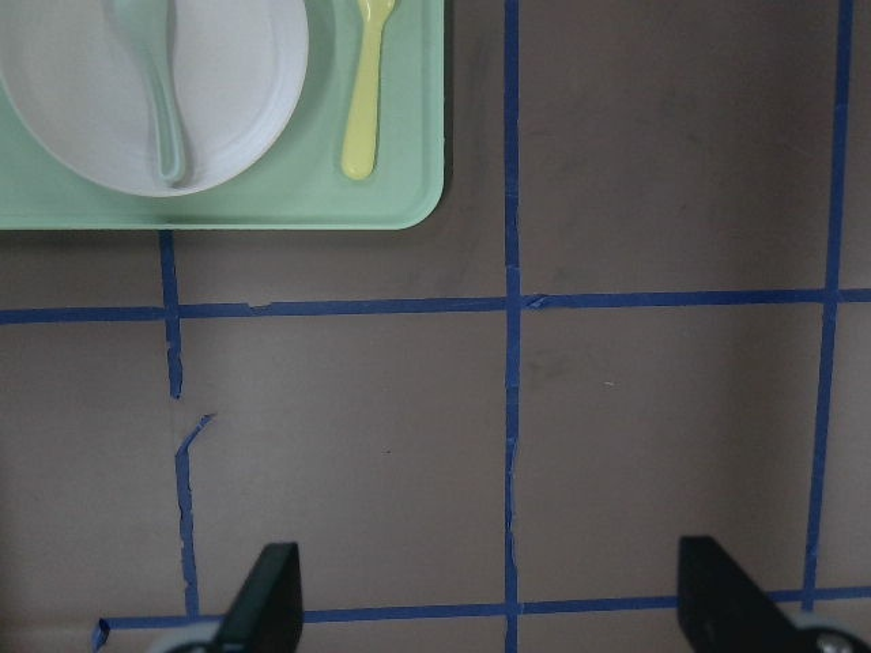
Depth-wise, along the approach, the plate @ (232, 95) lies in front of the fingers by 28 cm.
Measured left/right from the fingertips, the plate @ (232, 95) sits 15 cm left.
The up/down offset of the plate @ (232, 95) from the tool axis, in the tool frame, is 19 cm up.
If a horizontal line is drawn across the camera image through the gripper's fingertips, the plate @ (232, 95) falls above it.
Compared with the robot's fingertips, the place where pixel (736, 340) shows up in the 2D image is higher.
